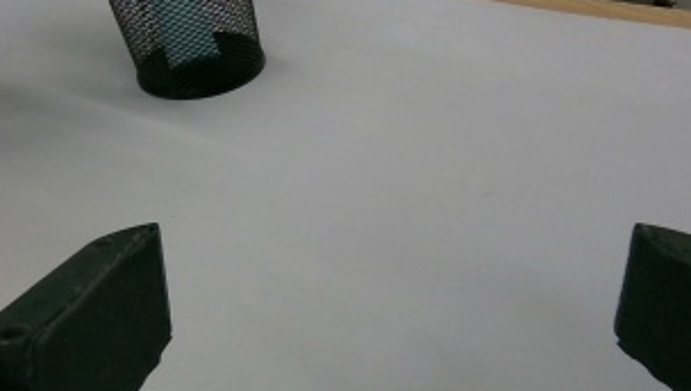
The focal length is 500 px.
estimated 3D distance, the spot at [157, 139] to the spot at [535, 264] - 20.0 cm.
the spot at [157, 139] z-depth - 26.9 cm.
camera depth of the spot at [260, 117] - 28.0 cm.
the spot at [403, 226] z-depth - 20.8 cm.
